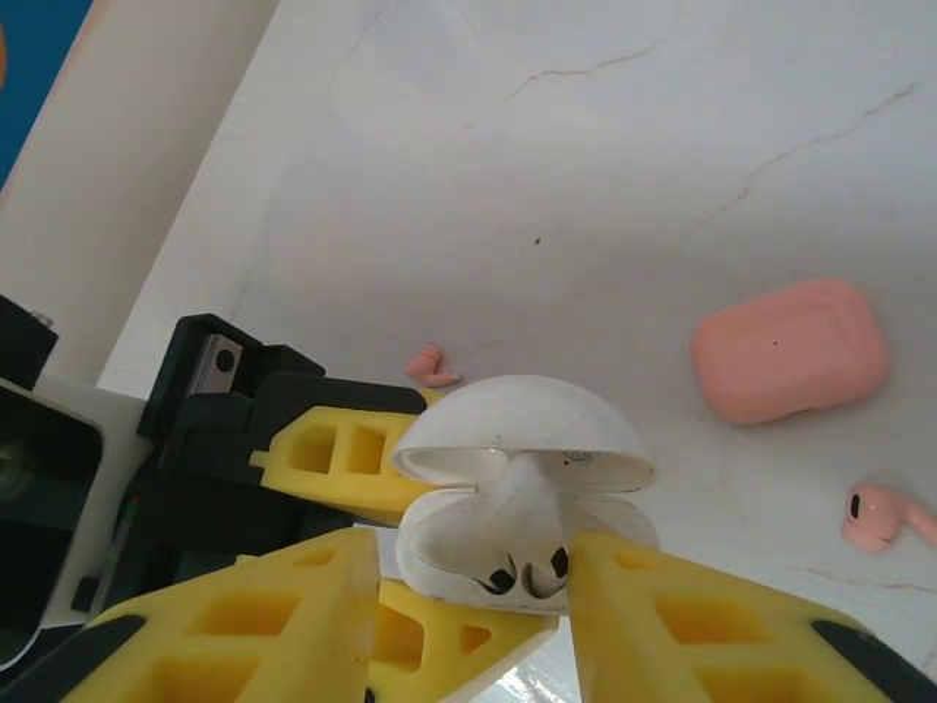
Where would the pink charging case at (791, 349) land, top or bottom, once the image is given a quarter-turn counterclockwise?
Top.

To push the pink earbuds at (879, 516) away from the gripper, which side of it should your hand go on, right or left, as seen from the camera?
Left.

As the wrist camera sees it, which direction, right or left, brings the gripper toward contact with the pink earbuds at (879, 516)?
Right.

